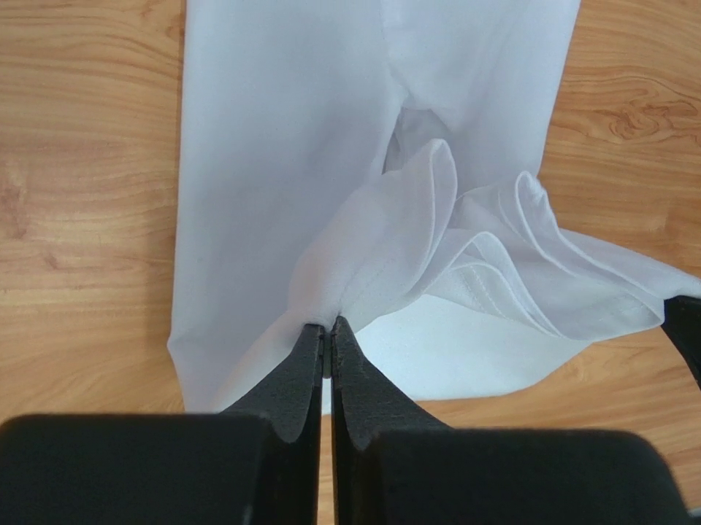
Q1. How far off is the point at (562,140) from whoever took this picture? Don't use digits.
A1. Thirteen inches

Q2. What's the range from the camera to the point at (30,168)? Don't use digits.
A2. Eight inches

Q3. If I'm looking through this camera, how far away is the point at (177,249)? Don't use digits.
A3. Ten inches

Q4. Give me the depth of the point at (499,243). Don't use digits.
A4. Seven inches

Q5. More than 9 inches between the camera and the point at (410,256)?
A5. Nope

